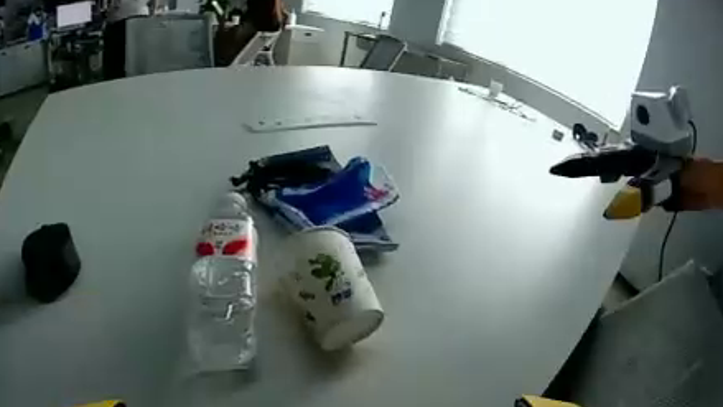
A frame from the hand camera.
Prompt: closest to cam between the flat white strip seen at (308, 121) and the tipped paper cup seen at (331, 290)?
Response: The tipped paper cup.

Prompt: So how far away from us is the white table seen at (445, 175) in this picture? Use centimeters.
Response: 56.6 centimeters.

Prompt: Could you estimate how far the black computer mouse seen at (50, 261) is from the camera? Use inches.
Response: 9.8 inches.

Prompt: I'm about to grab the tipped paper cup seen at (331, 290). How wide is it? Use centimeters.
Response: 5.7 centimeters.

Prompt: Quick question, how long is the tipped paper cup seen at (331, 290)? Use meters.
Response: 0.096 meters.

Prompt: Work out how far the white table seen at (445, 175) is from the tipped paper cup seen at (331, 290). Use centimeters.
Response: 41.6 centimeters.

